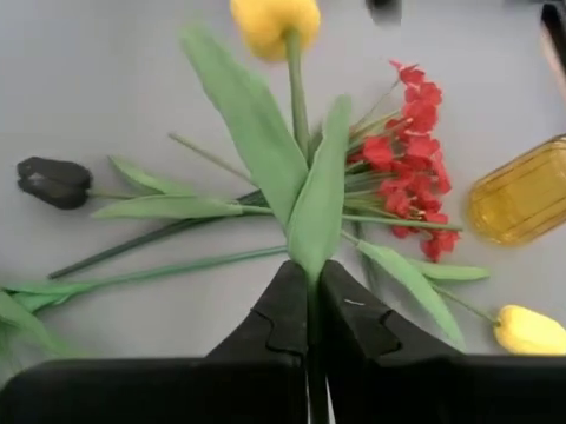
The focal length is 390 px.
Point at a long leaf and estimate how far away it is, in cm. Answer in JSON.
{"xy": [152, 206], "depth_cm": 28.3}
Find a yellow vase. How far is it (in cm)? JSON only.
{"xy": [560, 178], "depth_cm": 26.9}
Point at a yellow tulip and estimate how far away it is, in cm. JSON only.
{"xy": [530, 333], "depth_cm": 27.4}
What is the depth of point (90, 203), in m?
0.291
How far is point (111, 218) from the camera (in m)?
0.289
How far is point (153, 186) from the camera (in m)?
0.293
